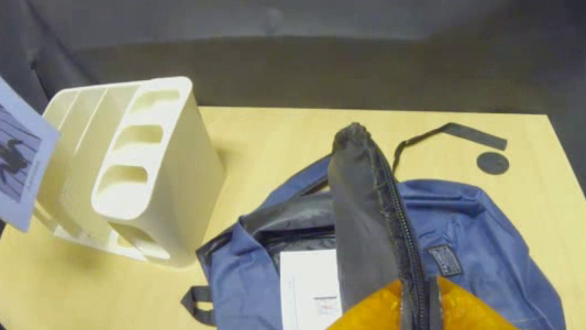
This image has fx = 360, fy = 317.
* **sensor-to-spot at (463,206) distance:** 437 mm
* **distance between the spot at (196,139) and the spot at (205,158):** 44 mm
* **the spot at (205,158) distance to camera:** 581 mm
* **3D distance between the spot at (428,234) and the spot at (379,256):** 304 mm
* **measured depth of the spot at (198,90):** 811 mm
